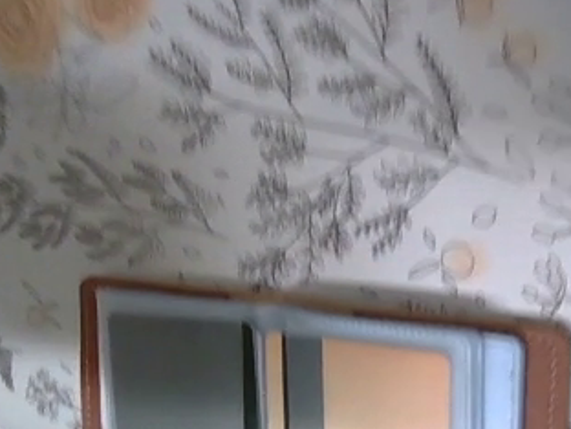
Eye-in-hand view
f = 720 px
Need to know the nearer one: the spot at pixel (445, 15) or the spot at pixel (63, 83). -> The spot at pixel (445, 15), by the look of it.
Compute the depth of the spot at pixel (284, 197) in camera coordinates. (Unit: mm) -> Its depth is about 210 millimeters.
Out of the spot at pixel (125, 351) and the spot at pixel (434, 59), which is closer in? -> The spot at pixel (434, 59), I think.
Checking: how far is the spot at pixel (140, 422) from my camera right now, in mm? -> Roughly 232 millimeters.
If I drew a straight line from the spot at pixel (140, 422) to the spot at pixel (63, 83), how long would it be, in mm? -> Roughly 114 millimeters.
Find the depth of the spot at pixel (454, 173). (Unit: mm) -> 181 millimeters from the camera.
Can you estimate how far the spot at pixel (125, 351) is from the spot at pixel (454, 173), in mm? -> It comes to 119 millimeters.
